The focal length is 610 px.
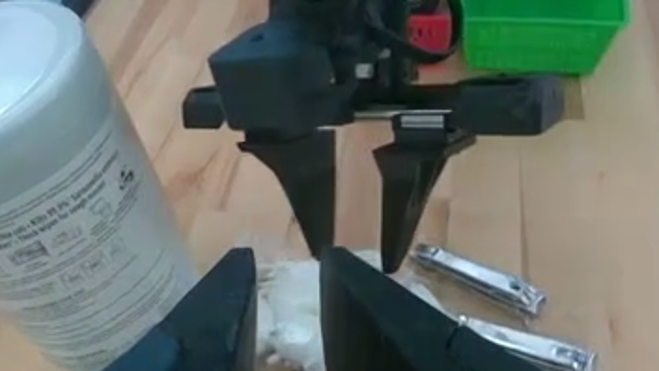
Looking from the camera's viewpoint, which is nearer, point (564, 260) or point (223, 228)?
point (564, 260)

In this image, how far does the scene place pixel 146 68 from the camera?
1.860ft

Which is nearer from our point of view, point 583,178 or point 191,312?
point 191,312

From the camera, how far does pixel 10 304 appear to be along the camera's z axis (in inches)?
9.97

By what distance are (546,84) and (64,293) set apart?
21.8 centimetres

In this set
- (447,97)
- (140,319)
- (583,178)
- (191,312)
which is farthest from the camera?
(583,178)

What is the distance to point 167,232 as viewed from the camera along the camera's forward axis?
0.972 feet

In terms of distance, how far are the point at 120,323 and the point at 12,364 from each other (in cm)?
14.0

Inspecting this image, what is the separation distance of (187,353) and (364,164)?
0.39 metres

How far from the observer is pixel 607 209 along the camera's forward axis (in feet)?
1.34

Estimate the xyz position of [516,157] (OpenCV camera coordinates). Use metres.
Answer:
(0.127, -0.020, 0.443)

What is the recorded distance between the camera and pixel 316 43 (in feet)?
0.75

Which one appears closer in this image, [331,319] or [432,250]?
[331,319]

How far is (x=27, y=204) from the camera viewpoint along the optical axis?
0.22 m

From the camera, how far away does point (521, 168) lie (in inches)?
17.18

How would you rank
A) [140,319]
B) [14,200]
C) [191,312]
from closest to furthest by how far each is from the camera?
[191,312], [14,200], [140,319]

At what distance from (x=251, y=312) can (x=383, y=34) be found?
0.20m

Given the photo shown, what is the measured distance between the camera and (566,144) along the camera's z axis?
446mm

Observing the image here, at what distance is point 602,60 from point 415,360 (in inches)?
19.19

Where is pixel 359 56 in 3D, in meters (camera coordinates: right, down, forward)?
(0.011, -0.052, 0.247)

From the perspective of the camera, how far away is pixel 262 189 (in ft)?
1.48

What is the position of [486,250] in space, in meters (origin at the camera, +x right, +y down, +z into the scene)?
(0.095, 0.040, 0.396)

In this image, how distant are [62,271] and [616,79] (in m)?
0.42
